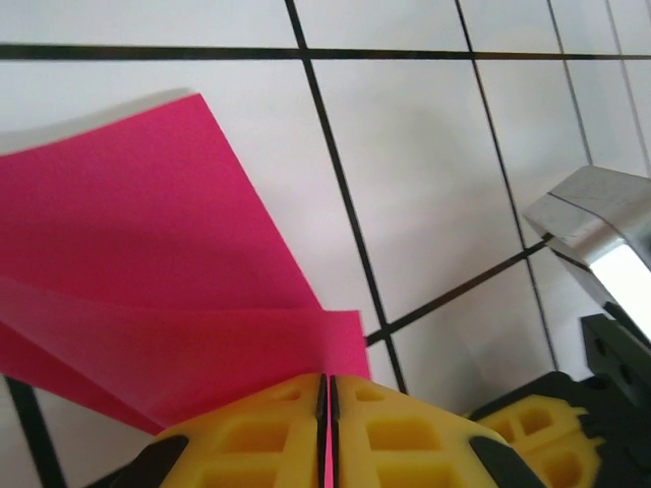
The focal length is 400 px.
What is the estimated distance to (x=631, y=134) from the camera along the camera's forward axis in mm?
299

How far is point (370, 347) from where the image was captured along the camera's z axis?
137mm

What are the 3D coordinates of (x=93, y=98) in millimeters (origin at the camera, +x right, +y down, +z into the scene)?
(-57, -37, 99)

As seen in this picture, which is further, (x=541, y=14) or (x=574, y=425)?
(x=541, y=14)

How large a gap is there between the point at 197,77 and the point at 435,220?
103 mm

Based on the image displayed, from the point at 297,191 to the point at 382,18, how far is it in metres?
0.087

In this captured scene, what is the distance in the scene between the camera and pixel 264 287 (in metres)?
0.115

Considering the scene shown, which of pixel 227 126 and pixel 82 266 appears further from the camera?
pixel 227 126

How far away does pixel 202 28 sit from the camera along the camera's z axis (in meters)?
0.117

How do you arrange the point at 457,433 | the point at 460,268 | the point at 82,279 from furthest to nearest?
the point at 460,268 > the point at 82,279 > the point at 457,433

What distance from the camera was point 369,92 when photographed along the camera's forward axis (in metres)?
0.152

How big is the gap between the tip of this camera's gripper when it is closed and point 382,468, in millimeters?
37

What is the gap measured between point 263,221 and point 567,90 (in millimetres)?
230

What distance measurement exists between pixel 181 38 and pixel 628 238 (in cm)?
12.5

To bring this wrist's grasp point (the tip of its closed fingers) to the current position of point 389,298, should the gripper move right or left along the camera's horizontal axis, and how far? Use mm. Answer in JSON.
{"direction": "right", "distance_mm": 22}

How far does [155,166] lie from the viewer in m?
0.103

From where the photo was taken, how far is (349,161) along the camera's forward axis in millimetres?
142

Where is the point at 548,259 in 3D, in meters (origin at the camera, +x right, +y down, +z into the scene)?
(0.118, 0.007, 0.210)

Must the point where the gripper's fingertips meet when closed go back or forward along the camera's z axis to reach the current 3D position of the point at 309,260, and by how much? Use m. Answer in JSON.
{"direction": "forward", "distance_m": 0.034}

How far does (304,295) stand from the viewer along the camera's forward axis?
12.4 centimetres

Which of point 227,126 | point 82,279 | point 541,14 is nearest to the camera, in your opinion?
point 82,279

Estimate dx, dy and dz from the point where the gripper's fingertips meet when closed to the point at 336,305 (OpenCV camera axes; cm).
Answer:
(0.3, -1.5, 3.8)

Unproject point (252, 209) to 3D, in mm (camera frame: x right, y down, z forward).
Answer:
(-20, -11, 116)

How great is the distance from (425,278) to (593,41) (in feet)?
0.820

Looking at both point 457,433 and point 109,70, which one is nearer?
point 457,433

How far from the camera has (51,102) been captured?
0.307ft

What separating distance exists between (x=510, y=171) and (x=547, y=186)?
3.6cm
